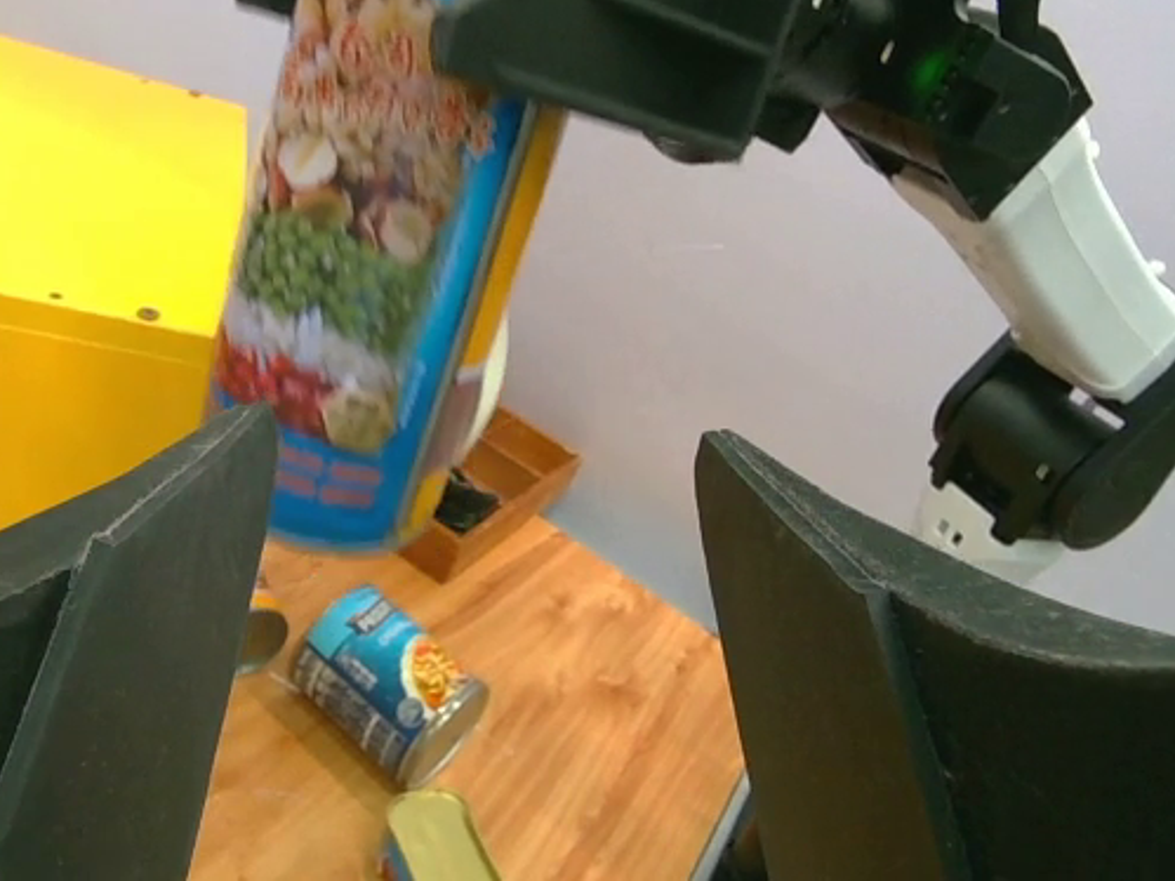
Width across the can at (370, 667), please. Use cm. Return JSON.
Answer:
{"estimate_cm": 8.0}
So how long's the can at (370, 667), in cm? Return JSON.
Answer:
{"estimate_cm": 12.6}
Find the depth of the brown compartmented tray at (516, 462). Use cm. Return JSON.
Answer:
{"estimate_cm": 96.4}
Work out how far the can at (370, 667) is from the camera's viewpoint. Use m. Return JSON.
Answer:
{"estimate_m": 0.598}
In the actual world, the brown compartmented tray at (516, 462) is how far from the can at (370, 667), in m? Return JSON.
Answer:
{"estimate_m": 0.389}
